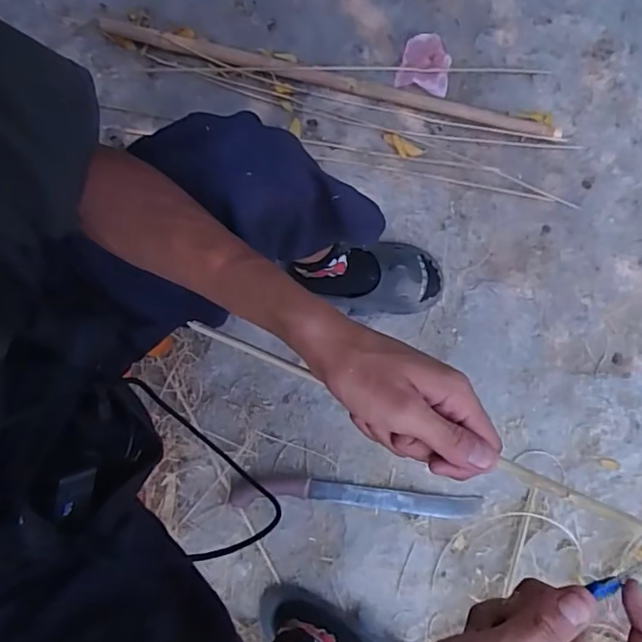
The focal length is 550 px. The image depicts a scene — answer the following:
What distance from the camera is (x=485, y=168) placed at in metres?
1.079

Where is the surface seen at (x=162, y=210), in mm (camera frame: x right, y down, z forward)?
(-120, -84, 416)

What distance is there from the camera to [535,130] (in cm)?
108.6

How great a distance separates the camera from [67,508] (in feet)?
1.443

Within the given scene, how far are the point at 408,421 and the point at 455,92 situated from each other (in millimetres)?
952

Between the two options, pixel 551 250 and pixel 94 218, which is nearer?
pixel 94 218

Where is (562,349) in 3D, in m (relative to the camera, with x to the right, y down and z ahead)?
(0.440, 0.052, 1.003)

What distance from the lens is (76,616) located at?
1.586ft

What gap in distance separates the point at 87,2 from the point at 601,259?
1.213m

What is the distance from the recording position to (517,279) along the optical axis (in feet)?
3.385

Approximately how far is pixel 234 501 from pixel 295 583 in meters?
0.172

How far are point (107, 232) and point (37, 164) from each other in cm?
7.3

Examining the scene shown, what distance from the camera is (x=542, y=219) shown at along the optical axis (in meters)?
1.059

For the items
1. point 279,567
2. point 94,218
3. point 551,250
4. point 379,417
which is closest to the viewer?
point 379,417

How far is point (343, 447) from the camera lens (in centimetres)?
96.2

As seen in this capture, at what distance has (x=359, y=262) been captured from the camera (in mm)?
976

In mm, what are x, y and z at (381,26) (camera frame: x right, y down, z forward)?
(127, -618, 1156)

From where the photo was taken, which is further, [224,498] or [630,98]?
[630,98]

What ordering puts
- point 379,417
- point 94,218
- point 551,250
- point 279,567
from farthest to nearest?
point 551,250 → point 279,567 → point 94,218 → point 379,417

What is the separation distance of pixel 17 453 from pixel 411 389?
0.310 metres

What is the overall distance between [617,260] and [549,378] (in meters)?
0.276

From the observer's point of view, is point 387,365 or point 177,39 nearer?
point 387,365

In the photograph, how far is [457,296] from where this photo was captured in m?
1.018
